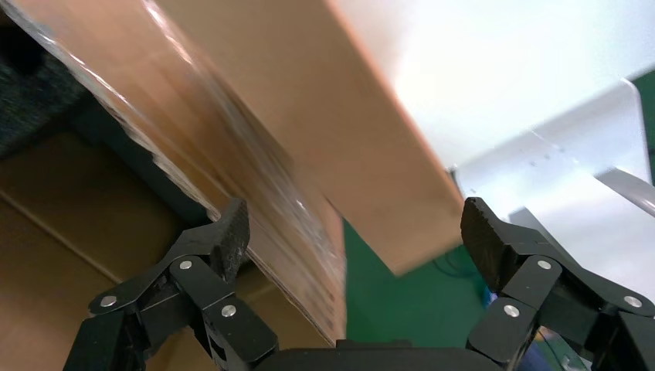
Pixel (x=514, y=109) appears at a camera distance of 405 millimetres.
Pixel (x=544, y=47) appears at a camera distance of 369 millimetres.
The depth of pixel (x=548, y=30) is 359 millimetres.
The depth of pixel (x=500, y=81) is 388 millimetres.
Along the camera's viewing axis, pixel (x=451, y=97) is 397 millimetres out.
